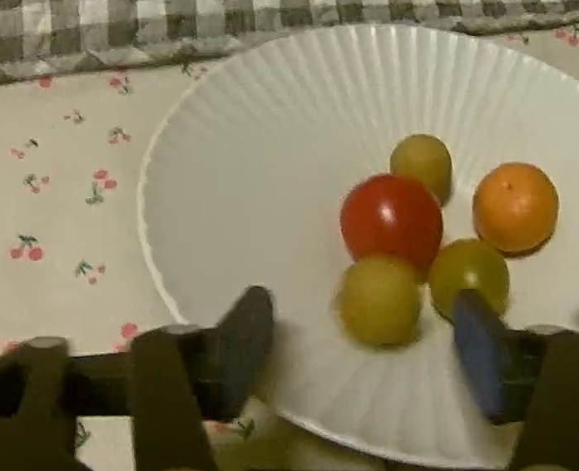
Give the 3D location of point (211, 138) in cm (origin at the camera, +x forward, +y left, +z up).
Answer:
(22.9, 2.9, 3.6)

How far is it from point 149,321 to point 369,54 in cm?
15.4

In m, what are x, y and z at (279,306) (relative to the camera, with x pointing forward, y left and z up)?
(0.194, 0.003, -0.022)

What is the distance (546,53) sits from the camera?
1.075 feet

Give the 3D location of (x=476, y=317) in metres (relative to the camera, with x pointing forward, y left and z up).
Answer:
(0.128, -0.040, -0.018)

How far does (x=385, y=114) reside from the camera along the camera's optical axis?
0.877ft

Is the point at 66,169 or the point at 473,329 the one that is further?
the point at 66,169

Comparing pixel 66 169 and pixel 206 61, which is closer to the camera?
pixel 66 169

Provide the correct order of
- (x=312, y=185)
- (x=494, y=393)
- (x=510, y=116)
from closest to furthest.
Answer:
(x=494, y=393), (x=312, y=185), (x=510, y=116)

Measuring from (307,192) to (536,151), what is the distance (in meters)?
0.105

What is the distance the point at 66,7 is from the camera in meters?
0.290

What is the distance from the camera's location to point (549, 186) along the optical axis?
223mm

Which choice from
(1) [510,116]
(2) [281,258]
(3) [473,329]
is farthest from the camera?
(1) [510,116]

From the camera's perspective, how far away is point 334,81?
0.873ft

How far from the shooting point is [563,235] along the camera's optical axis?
232 millimetres

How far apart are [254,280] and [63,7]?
19.0cm

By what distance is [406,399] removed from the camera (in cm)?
16.9

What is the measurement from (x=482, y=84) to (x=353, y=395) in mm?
170

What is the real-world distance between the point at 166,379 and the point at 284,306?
10.7 centimetres

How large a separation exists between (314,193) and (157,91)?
0.350ft

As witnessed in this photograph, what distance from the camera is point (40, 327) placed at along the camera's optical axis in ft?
0.688

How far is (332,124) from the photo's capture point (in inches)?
10.23

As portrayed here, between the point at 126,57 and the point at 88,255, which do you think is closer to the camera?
the point at 88,255
